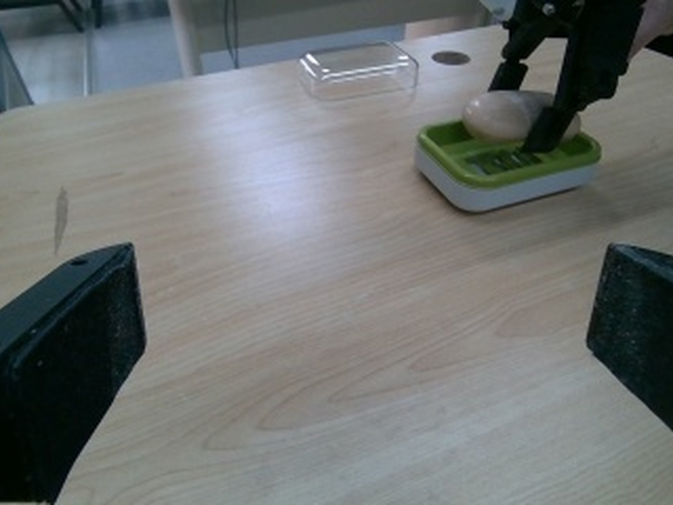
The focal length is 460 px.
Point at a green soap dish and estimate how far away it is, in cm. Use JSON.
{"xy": [488, 175], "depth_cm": 33.7}
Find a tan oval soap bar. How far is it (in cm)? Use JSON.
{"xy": [501, 112], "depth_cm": 34.2}
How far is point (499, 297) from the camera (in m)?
0.293
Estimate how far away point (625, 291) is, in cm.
8.6
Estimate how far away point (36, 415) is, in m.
0.061
